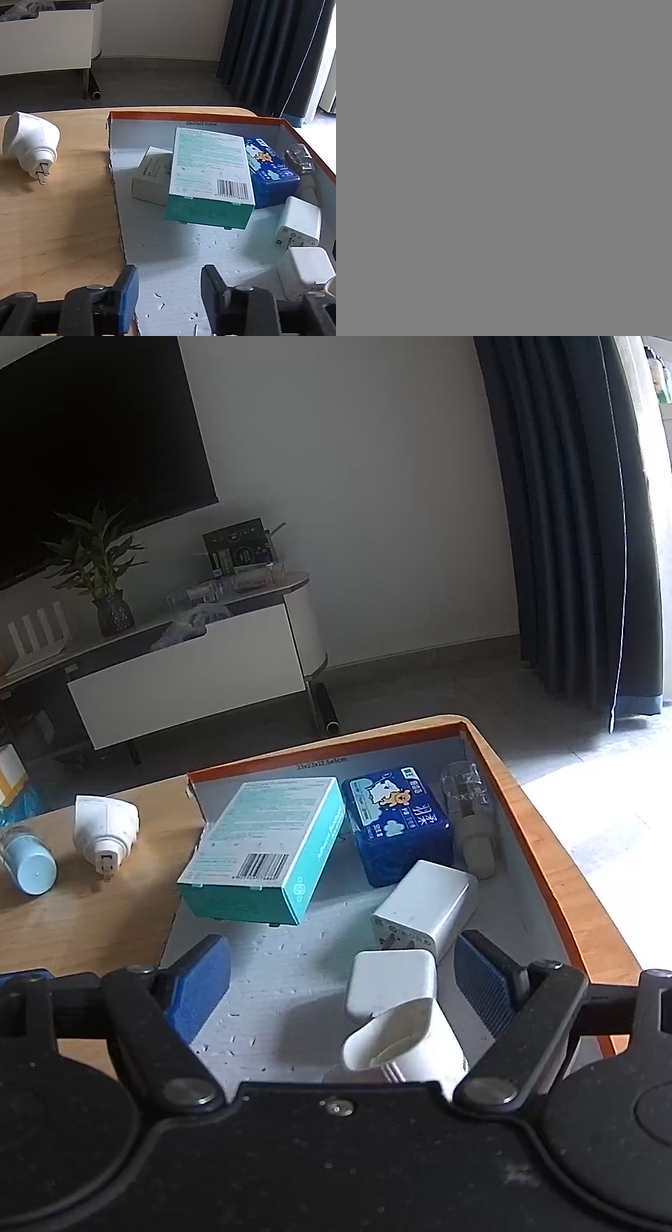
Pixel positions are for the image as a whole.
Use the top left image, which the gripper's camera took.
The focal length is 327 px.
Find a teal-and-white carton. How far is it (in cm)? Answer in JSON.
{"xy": [209, 180], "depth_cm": 25.8}
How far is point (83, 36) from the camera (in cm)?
100.6
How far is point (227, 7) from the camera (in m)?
1.451
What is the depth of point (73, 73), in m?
1.458
